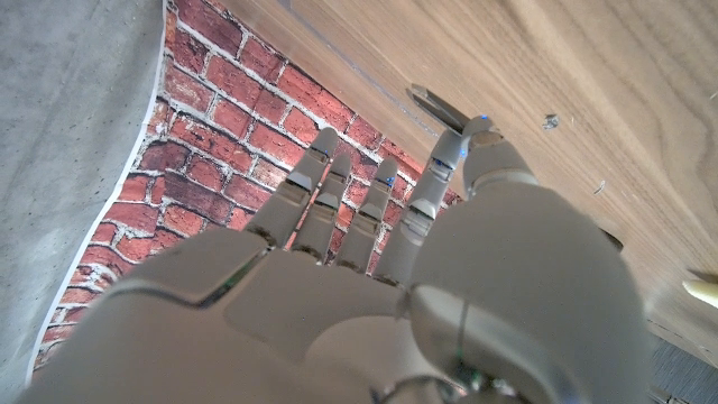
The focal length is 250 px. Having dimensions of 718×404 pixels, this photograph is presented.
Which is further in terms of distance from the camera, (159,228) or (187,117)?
(159,228)

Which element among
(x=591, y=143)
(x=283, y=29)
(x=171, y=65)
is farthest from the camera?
(x=171, y=65)

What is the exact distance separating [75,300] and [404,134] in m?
0.832

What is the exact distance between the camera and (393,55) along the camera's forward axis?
0.269 meters

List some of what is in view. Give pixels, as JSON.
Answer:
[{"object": "thin metal tweezer", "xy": [435, 109]}]

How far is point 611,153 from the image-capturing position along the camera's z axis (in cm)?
19.6

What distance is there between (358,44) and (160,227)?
25.10 inches

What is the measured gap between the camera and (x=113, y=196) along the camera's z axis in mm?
466

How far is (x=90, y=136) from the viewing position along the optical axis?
46.6cm

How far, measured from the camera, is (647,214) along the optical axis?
0.239 m

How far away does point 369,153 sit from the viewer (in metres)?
0.682

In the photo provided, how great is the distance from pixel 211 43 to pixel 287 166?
28.3cm

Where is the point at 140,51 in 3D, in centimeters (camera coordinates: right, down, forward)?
(-41.7, -27.6, 46.7)

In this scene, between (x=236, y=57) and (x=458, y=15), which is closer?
(x=458, y=15)

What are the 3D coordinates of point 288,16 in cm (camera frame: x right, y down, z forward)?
(-10.5, -25.3, 35.1)

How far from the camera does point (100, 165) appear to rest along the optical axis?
533mm

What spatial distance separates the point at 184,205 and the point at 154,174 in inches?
5.49

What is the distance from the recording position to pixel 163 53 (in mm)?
428
